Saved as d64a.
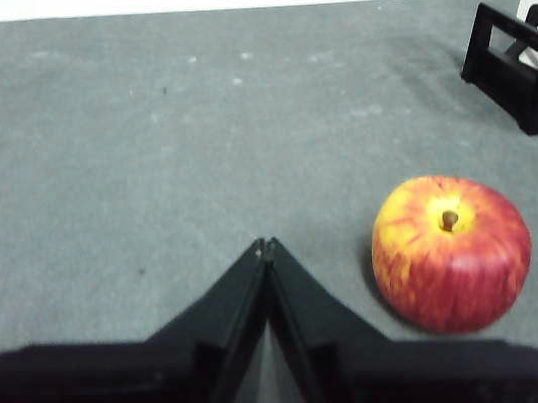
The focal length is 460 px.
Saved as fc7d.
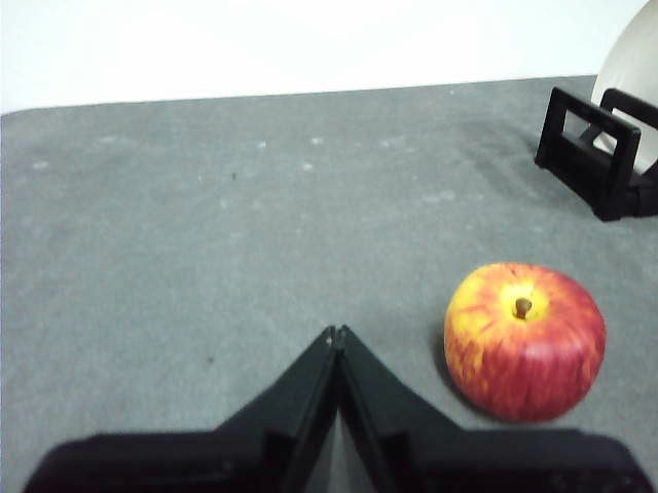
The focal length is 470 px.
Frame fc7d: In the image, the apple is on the right.
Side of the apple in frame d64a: right.
